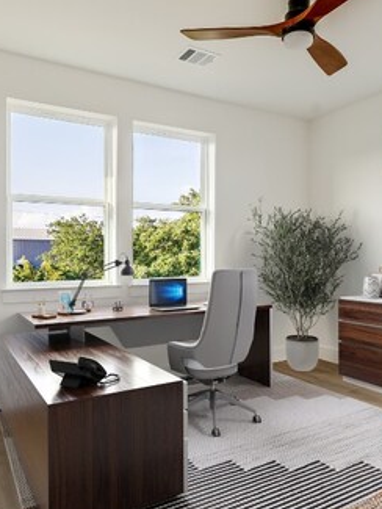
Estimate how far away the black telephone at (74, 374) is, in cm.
207.4
